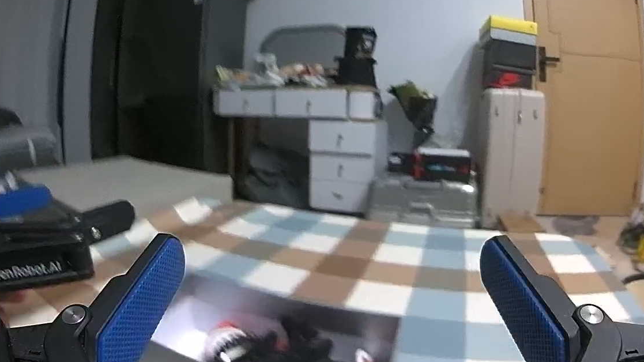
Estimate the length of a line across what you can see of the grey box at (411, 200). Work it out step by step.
Actual size ≈ 45.5 cm
Edges: (369, 200), (477, 200)
Apparent size = 477 − 369 = 108 px
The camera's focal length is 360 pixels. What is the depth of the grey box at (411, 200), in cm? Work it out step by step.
Depth = focal length × actual size ÷ apparent size = 360 × 45.5 ÷ 108 = 151.7 cm
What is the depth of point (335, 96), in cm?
175.5
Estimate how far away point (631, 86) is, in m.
1.66
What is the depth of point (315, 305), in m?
0.24
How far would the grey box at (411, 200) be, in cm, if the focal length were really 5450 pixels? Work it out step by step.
Depth = focal length × actual size ÷ apparent size = 5450 × 45.5 ÷ 108 = 2296.1 cm
